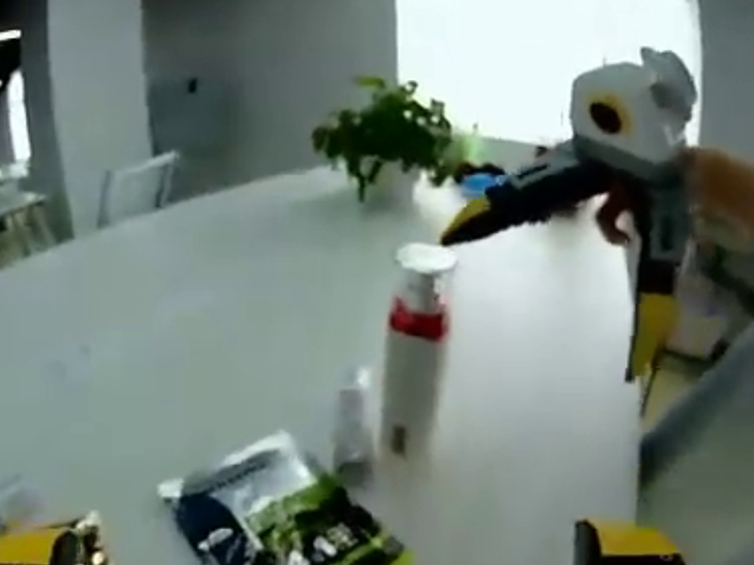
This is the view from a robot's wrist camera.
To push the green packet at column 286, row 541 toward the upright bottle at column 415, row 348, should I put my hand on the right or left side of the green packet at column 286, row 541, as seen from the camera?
left

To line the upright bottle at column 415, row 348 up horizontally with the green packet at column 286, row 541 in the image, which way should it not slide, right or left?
right

